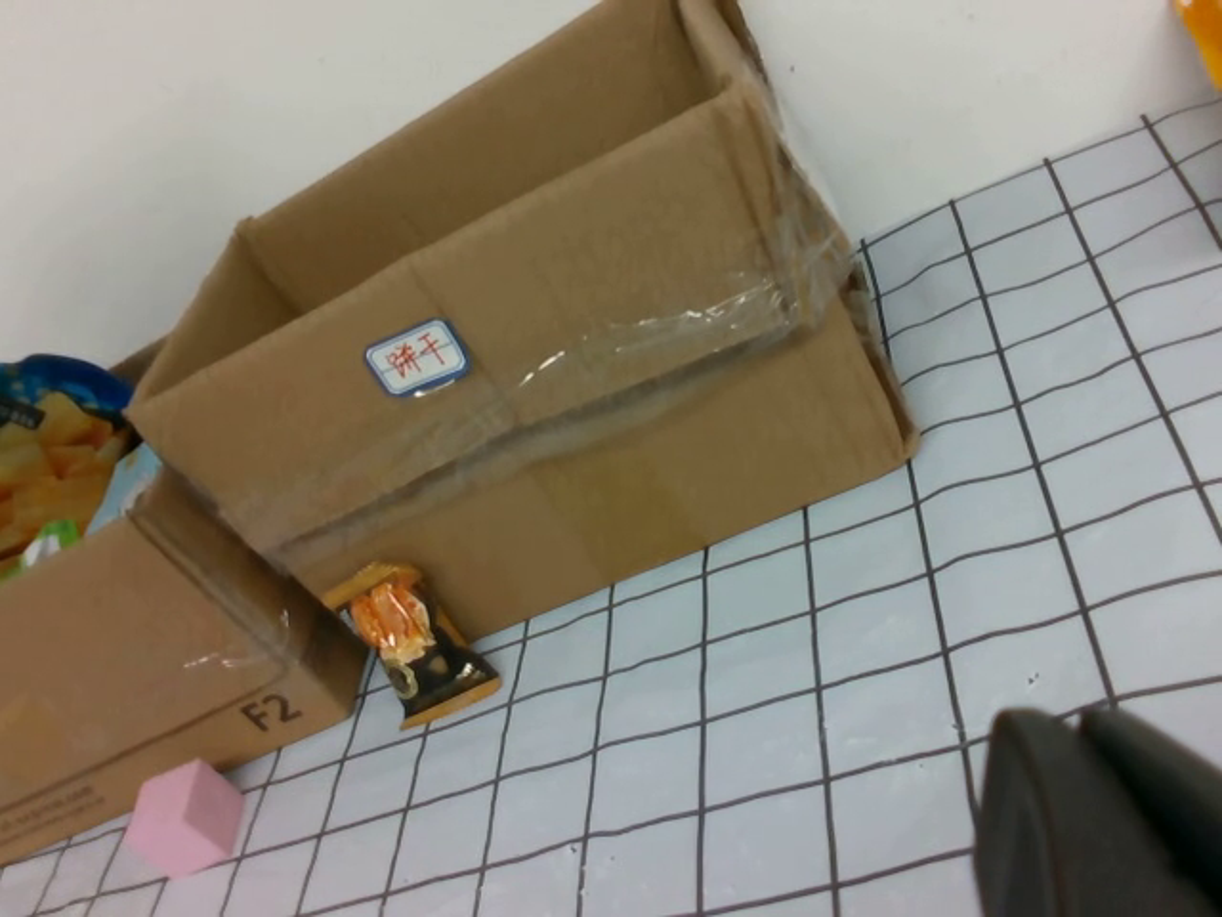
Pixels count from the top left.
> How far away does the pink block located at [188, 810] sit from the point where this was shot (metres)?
The depth is 0.536 m.
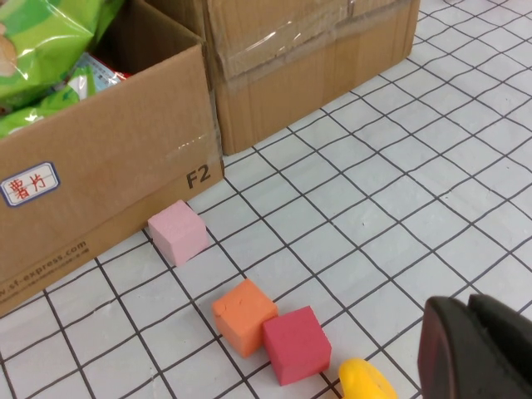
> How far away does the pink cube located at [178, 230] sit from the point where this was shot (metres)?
The depth is 0.430 m.
